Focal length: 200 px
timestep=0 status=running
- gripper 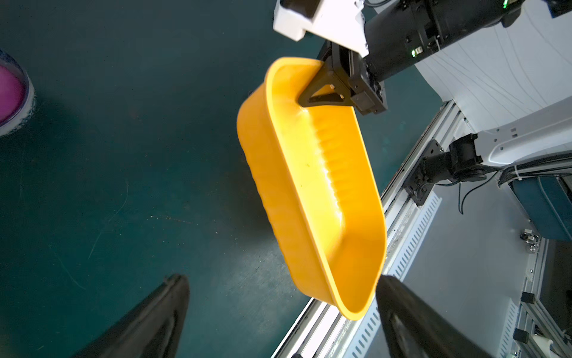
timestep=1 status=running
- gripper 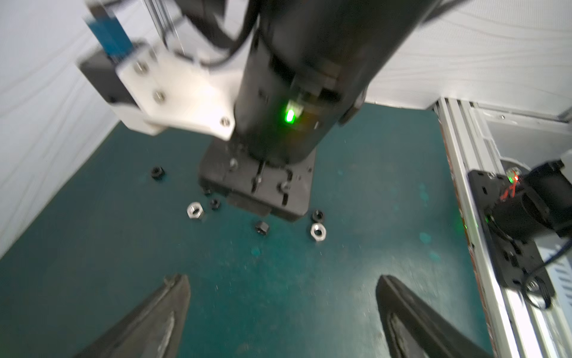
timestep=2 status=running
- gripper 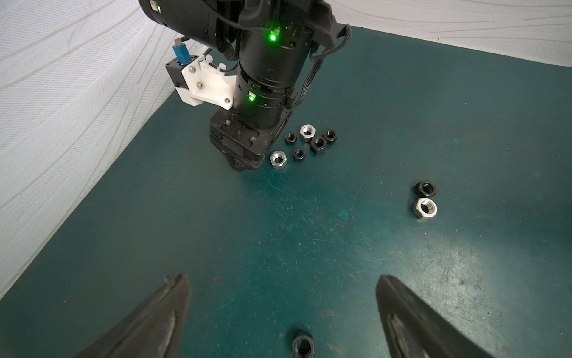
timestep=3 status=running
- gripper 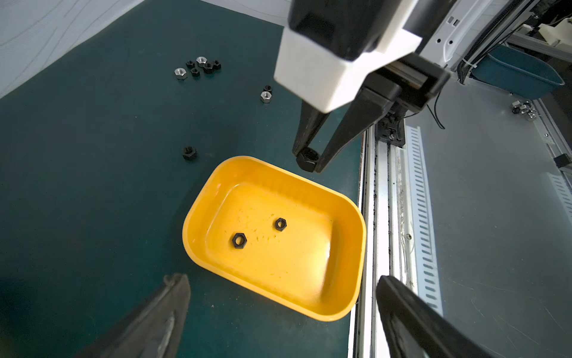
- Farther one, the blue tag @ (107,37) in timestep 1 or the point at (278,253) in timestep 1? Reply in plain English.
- As for the blue tag @ (107,37) in timestep 1 and the point at (278,253) in timestep 1, the farther away is the point at (278,253) in timestep 1.
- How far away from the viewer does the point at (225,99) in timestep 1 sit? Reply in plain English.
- The z-distance from the camera to the point at (225,99) in timestep 1 is 123 millimeters.
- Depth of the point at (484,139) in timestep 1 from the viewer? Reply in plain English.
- Relative to the camera, the point at (484,139) in timestep 1 sits at a depth of 432 millimeters.
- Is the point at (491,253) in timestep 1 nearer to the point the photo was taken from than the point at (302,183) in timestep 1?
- no
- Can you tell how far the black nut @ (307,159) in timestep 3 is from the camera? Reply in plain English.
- Seen from the camera, the black nut @ (307,159) in timestep 3 lies at a depth of 183 millimeters.
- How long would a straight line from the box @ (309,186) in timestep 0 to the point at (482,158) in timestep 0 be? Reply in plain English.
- The 3D distance between the box @ (309,186) in timestep 0 and the point at (482,158) in timestep 0 comes to 386 millimeters.
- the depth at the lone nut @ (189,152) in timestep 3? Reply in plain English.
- The distance between the lens and the lone nut @ (189,152) in timestep 3 is 377 millimeters.
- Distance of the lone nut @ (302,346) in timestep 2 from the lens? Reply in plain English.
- The estimated depth of the lone nut @ (302,346) in timestep 2 from the camera is 220 millimeters.
